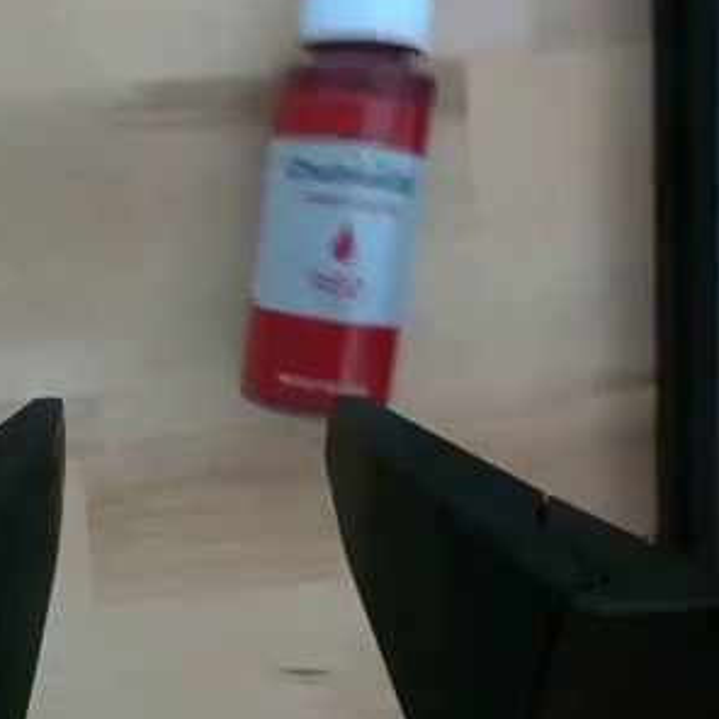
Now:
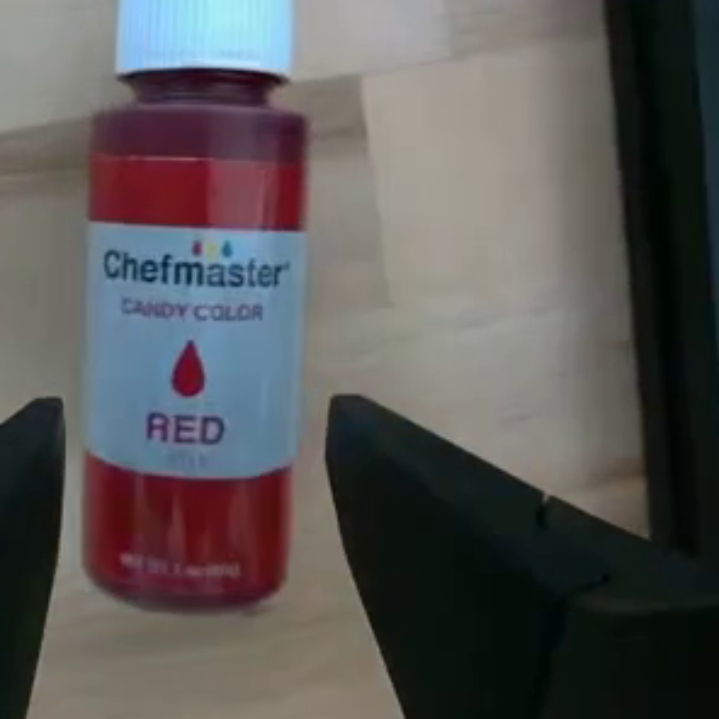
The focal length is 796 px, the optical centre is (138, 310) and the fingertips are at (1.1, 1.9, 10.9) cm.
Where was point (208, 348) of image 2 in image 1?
[361, 230]
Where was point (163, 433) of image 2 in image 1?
[322, 288]
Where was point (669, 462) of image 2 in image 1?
[675, 380]
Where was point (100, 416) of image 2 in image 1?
[272, 274]
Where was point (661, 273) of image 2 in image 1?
[681, 231]
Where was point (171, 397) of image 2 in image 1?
[330, 262]
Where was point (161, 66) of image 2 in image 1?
[335, 37]
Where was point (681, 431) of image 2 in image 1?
[686, 352]
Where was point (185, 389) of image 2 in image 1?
[342, 257]
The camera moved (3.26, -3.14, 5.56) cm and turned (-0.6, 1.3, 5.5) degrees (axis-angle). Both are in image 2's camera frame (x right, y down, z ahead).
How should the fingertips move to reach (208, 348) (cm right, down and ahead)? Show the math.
Match in image 1: (361, 230)
Lens distortion: small
Without the rotation = (361, 230) rotated by (0.6, -1.3, -5.5) degrees = (333, 202)
Shift in y = 202 - 348 = -146 px
Pixels from centre = 202 - 310 = -108 px
Depth = (focal length * move down - pixels from centre * move ahead) / shift = (796 * (-3.14) - (-108) * 5.56) / (-146) = (-2499.44 - (-600.48)) / (-146) = -1898.96 / (-146) = 13.0 cm
Right of the camera = (x - centre x) * depth / focal length = (208 - 138) * 13.0 / 796 = 1.1 cm
Down from the camera = (y - centre y) * depth / focal length = (348 - 310) * 13.0 / 796 = 0.6 cm
From the fingertips = (right, down, depth) - fingertips = (1.1, 0.6, 13.0) - (1.1, 1.9, 10.9) = (0.0, -1.3, 2.1) cm
Between the fingers? no
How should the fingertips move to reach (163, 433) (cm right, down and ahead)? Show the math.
Match in image 1: (322, 288)
Lens distortion: small
Without the rotation = (322, 288) rotated by (0.6, -1.3, -5.5) degrees = (300, 263)
Shift in y = 263 - 433 = -170 px
Pixels from centre = 263 - 310 = -47 px
Depth = (focal length * move down - pixels from centre * move ahead) / shift = (796 * (-3.14) - (-47) * 5.56) / (-170) = (-2499.44 - (-261.32)) / (-170) = -2238.12 / (-170) = 13.2 cm
Right of the camera = (x - centre x) * depth / focal length = (163 - 138) * 13.2 / 796 = 0.4 cm
Down from the camera = (y - centre y) * depth / focal length = (433 - 310) * 13.2 / 796 = 2.0 cm
From the fingertips = (right, down, depth) - fingertips = (0.4, 2.0, 13.2) - (1.1, 1.9, 10.9) = (-0.7, 0.1, 2.3) cm
Between the fingers? no
